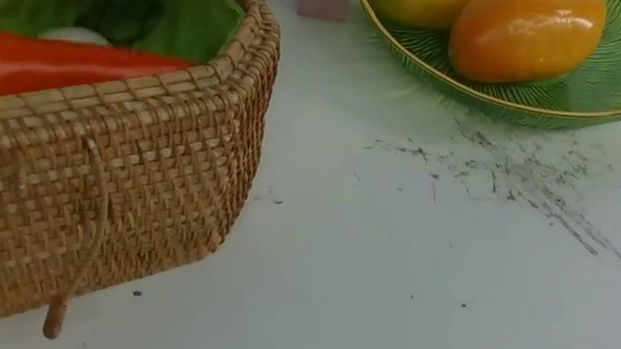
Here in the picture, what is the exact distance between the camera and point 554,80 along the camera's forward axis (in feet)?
2.196

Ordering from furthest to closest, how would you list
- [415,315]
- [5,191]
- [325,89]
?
1. [325,89]
2. [415,315]
3. [5,191]

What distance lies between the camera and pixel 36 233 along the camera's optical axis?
432mm

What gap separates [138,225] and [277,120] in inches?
7.13

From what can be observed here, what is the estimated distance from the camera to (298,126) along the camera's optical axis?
2.011 ft

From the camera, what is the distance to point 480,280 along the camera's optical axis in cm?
54.9

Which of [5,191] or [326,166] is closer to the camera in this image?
[5,191]

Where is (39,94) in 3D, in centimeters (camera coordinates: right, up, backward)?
(-11.2, 3.3, -40.2)

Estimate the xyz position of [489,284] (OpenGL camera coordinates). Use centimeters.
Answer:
(10.4, -6.4, -54.8)

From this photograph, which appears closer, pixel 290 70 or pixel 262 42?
pixel 262 42

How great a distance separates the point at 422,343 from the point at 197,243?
133 mm

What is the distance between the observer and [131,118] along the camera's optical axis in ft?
1.358

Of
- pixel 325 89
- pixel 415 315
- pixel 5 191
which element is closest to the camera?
pixel 5 191

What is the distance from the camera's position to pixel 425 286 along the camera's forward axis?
1.760 feet

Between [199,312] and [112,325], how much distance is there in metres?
0.044

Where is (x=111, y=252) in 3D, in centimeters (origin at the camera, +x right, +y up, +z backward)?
(-9.5, -3.8, -46.0)

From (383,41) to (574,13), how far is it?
0.457 ft

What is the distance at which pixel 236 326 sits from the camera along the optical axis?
0.491 metres

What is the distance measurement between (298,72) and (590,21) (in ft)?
0.638

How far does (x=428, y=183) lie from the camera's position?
0.598 meters

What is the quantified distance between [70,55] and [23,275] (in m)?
0.119

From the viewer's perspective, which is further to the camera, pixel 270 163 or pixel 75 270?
pixel 270 163

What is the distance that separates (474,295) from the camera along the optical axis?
0.540 meters
